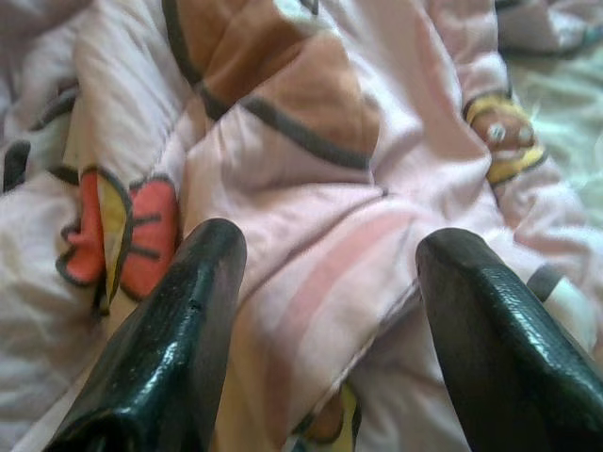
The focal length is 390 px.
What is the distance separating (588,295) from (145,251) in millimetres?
210

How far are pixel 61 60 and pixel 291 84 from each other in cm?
14.8

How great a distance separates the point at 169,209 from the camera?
0.560 ft

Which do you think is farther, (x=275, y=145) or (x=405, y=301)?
(x=275, y=145)

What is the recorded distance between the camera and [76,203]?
17.7 cm

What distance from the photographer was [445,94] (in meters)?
0.267

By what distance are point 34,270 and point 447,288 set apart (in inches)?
6.38

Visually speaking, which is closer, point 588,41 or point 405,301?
point 405,301

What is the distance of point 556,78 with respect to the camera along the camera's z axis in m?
0.330

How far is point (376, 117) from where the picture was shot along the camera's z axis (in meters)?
0.202

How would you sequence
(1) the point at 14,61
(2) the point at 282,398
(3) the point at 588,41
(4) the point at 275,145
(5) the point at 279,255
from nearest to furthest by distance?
(2) the point at 282,398 → (5) the point at 279,255 → (4) the point at 275,145 → (1) the point at 14,61 → (3) the point at 588,41

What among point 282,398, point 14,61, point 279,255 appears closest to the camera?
point 282,398

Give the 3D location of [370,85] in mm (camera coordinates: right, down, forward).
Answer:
(45, -91, 247)

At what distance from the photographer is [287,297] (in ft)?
0.466

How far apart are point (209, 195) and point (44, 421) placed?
0.116m

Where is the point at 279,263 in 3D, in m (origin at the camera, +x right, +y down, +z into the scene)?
(-0.008, 0.015, 0.151)

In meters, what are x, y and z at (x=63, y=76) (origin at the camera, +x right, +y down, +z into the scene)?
(-0.142, -0.090, 0.228)

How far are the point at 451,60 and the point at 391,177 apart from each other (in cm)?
13.0

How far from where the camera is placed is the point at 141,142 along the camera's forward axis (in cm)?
17.9

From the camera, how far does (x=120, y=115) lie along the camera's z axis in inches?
7.14

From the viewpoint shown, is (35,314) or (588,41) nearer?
(35,314)

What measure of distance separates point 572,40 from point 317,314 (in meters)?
0.381

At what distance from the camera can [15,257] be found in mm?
160
